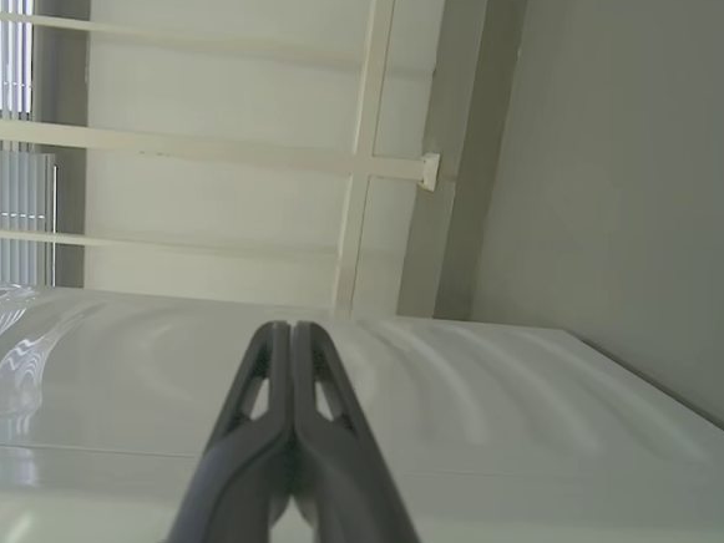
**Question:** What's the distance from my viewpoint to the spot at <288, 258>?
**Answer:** 1239 millimetres.

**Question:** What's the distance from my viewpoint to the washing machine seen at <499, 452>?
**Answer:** 480 millimetres.

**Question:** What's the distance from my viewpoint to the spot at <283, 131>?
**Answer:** 1168 millimetres.

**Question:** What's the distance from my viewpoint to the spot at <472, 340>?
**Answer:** 728 millimetres.

